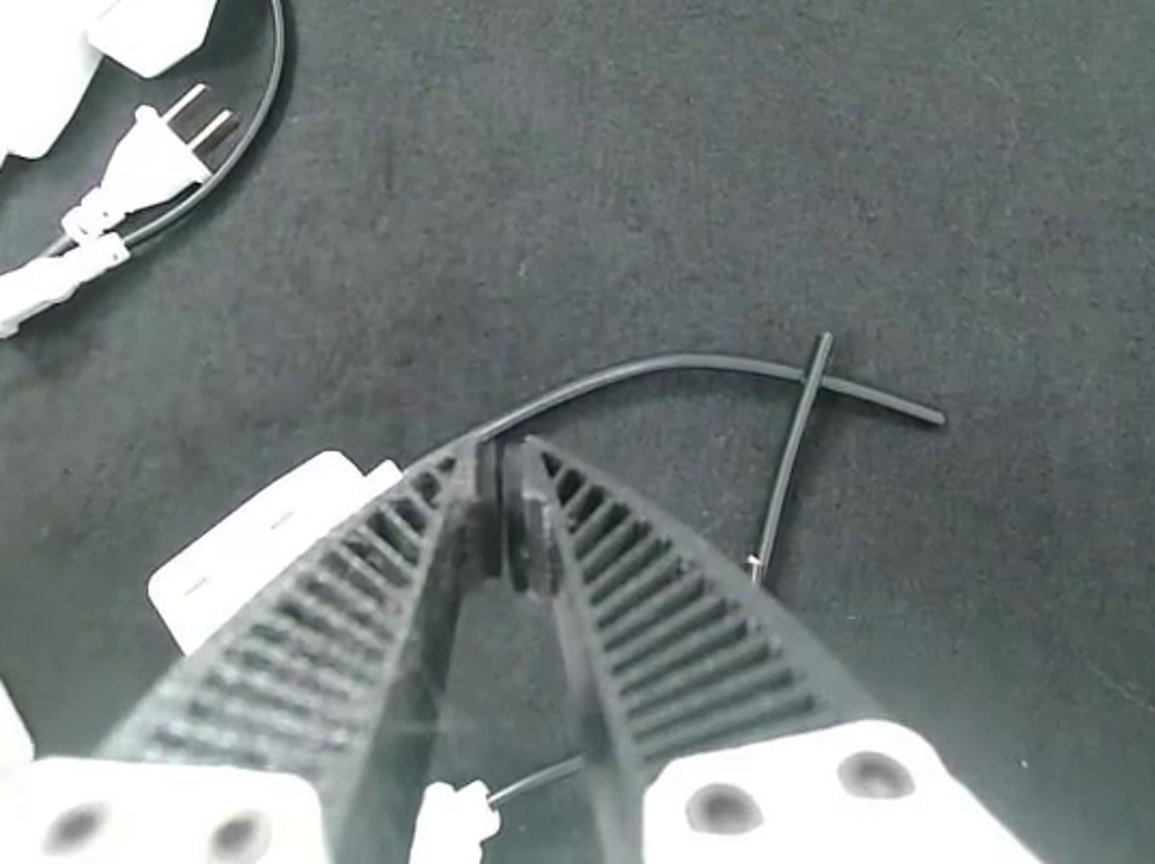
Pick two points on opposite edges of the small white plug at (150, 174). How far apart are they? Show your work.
True span ≈ 2.0 cm
Edge pixels: (120, 144), (173, 197)
Span in the image = √((173 − 120)² + (197 − 144)²) = 75 px
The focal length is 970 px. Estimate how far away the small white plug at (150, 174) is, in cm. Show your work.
Depth = focal length × true span / span in the image = 970 × 2.0 / 75 = 25.9 cm
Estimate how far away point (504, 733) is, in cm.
20.5
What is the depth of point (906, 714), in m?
0.198
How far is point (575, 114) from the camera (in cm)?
25.5
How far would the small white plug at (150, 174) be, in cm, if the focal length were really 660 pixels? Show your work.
Depth = focal length × true span / span in the image = 660 × 2.0 / 75 = 17.6 cm
